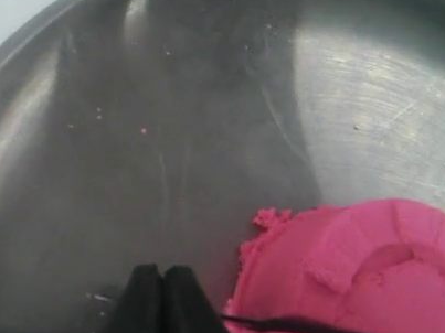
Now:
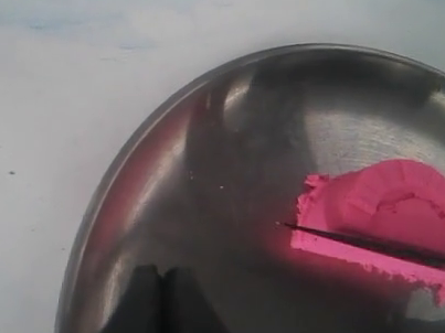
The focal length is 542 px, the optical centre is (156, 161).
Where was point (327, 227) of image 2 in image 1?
moved
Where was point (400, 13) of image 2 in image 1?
out of view
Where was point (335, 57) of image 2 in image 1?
out of view
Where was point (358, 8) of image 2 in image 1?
out of view
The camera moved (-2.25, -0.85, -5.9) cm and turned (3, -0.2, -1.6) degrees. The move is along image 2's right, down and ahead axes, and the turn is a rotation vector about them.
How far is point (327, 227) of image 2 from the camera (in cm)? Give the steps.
Match in image 1: it moved, so can't triangulate
Depth ≈ 20.0 cm
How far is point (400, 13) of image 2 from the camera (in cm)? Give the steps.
Match in image 1: out of view, so can't triangulate
Depth ≈ 28.3 cm
